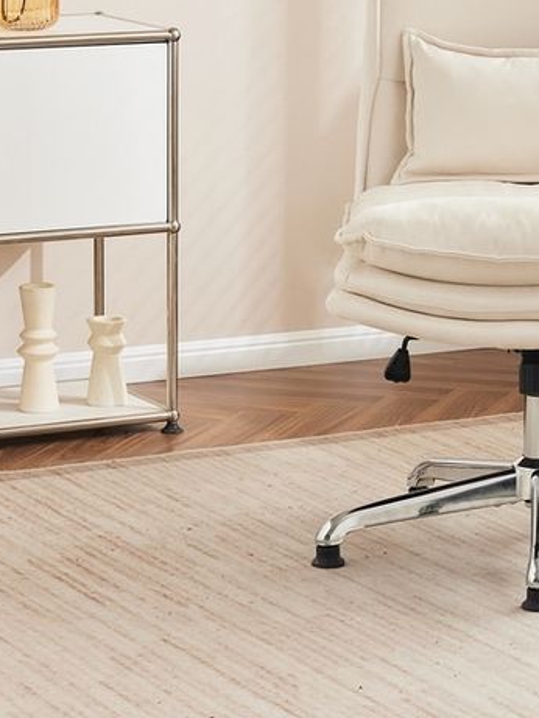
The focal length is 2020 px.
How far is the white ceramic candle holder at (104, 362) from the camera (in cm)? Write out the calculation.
Edge pixels: (109, 316), (107, 409)
Real size: about 17.8 cm
Apparent size = sqrt((109 - 107)^2 + (409 - 316)^2) = 93 px
Distance from the camera = focal length * real size / apparent size = 2020 * 17.8 / 93 = 386.6 cm
